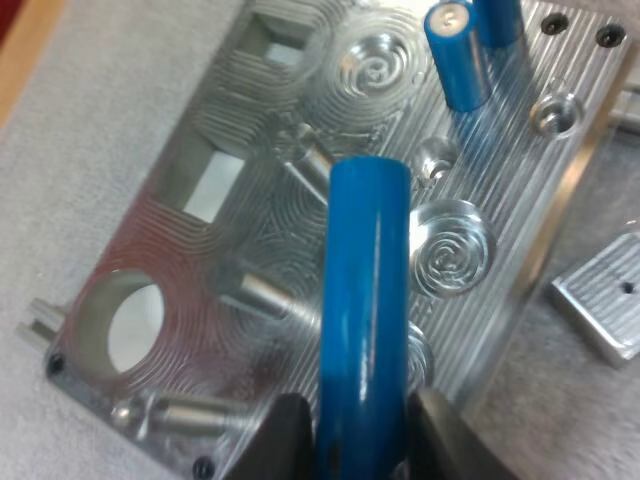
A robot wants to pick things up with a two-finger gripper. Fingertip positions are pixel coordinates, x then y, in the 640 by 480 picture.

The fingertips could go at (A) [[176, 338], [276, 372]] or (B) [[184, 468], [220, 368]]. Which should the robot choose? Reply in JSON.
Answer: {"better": "B", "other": "misses"}

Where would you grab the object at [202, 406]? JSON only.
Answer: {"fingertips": [[148, 392], [255, 449]]}

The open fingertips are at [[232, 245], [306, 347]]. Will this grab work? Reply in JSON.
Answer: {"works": true}

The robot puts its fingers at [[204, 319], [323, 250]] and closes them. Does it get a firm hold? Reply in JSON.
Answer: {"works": true}

